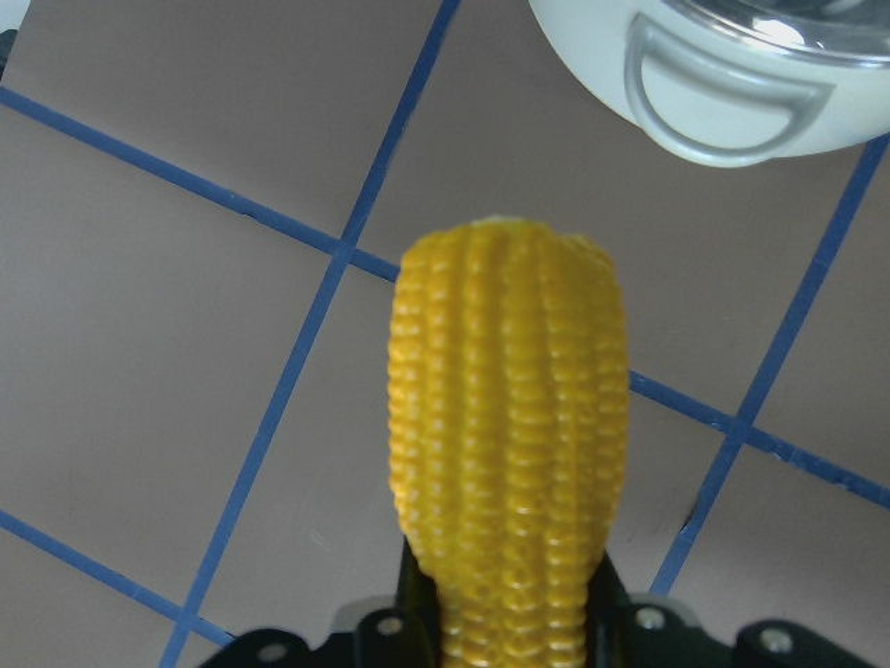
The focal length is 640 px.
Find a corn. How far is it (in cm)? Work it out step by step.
Position in the image: (508, 347)
Endpoints: (390, 443), (623, 443)
Apparent span = 623 - 390 = 233 px
Real span ≈ 5.0 cm
Distance from the camera = focal length × real span / apparent span = 640 × 5.0 / 233 = 13.7 cm
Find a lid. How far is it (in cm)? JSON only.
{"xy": [848, 31], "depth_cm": 20.8}
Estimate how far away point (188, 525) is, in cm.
38.1
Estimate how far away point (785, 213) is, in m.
0.338
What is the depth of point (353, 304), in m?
0.365
